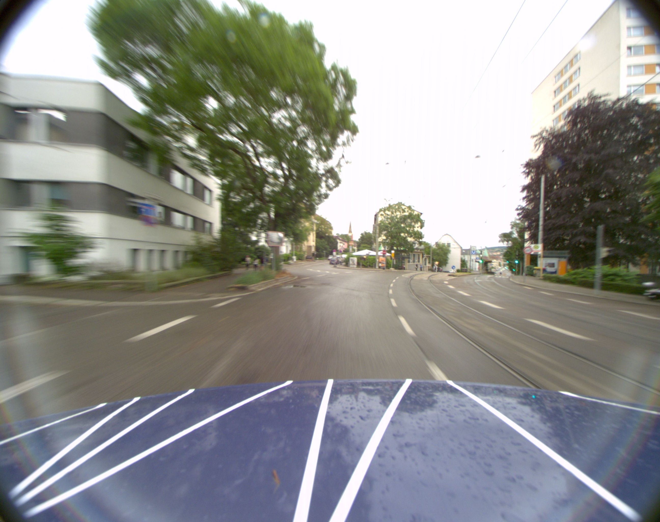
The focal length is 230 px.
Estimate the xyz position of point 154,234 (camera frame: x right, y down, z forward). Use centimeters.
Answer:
(-1157, -190, 1514)

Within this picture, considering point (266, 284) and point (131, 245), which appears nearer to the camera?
point (266, 284)

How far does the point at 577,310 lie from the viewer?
870cm

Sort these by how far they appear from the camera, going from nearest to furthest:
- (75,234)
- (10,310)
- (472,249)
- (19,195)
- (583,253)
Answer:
(10,310) → (75,234) → (19,195) → (583,253) → (472,249)

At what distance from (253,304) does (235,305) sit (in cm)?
64

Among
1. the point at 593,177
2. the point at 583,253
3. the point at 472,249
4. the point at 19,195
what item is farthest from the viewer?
the point at 472,249

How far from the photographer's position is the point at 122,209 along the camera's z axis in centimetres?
1253

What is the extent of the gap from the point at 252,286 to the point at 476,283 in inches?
609

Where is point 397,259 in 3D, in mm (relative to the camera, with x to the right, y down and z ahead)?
(12459, -740, 43628)

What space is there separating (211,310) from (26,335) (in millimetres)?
3470

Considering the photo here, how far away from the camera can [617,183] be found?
22.8 meters

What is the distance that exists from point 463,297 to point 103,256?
1729 cm

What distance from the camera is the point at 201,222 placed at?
72.3 ft

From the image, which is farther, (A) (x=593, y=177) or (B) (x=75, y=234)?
(A) (x=593, y=177)

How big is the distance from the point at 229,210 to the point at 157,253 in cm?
661

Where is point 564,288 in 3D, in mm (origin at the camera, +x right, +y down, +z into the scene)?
(15862, 1705, 15732)

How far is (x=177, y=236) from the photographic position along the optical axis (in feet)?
58.9

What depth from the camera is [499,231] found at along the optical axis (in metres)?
75.7

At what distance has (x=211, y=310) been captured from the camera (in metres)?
7.10

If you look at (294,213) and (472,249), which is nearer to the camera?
(294,213)

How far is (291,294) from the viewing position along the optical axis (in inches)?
412

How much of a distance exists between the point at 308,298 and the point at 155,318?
495 cm

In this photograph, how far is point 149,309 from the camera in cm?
714
